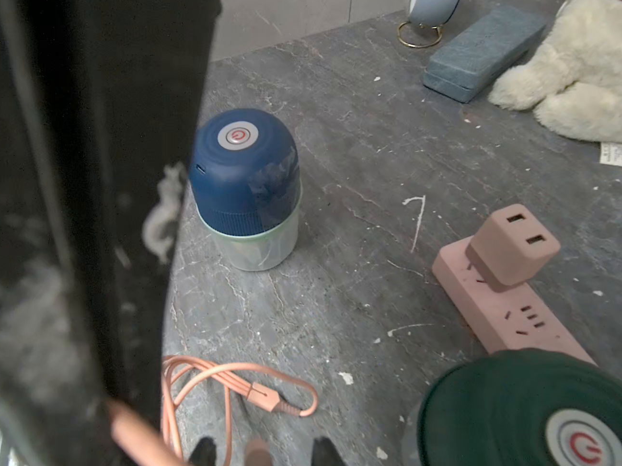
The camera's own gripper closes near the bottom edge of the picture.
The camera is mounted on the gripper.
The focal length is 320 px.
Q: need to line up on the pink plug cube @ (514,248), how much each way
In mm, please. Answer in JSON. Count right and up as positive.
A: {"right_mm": 159, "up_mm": 5}
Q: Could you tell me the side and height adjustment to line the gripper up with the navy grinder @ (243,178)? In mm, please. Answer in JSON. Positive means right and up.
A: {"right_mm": -18, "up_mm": 41}
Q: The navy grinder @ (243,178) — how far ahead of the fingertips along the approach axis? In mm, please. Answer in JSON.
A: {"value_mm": 154}
